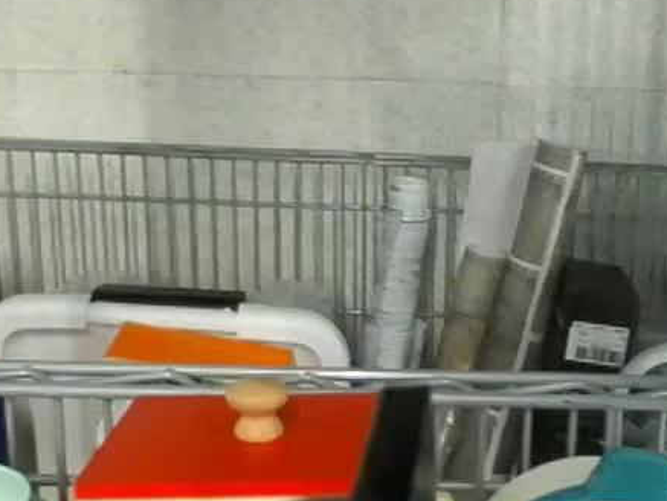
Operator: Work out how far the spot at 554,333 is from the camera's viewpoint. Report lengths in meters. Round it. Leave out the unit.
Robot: 0.98
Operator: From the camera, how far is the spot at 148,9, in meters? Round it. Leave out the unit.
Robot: 1.16
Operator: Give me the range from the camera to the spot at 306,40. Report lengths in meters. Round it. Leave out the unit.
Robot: 1.16
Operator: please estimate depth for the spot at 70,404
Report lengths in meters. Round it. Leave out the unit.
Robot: 0.51
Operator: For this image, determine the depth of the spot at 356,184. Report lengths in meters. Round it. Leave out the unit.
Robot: 1.08
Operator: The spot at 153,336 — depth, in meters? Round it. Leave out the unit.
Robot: 0.89
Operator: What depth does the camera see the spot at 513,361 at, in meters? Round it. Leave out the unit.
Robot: 1.00
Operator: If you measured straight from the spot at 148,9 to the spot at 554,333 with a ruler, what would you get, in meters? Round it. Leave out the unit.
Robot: 0.51
